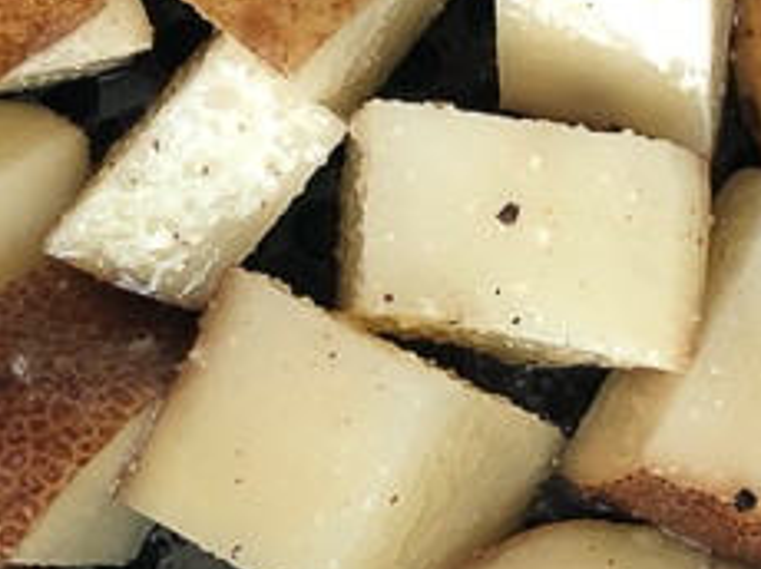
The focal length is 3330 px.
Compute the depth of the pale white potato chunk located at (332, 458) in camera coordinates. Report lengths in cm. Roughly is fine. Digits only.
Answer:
27
